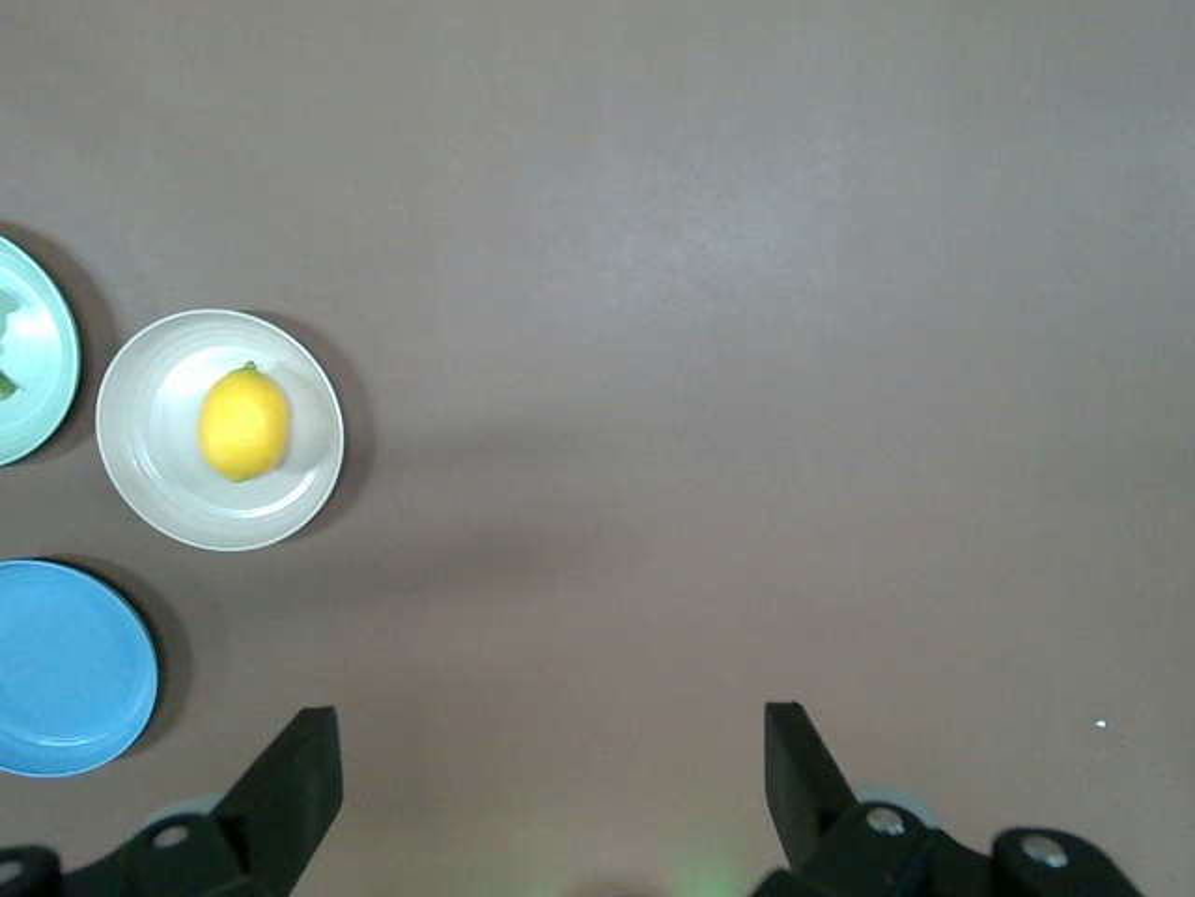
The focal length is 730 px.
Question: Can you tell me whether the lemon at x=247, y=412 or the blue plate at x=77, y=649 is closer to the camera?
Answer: the lemon

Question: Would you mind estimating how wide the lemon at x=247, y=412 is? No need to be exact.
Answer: 7 cm

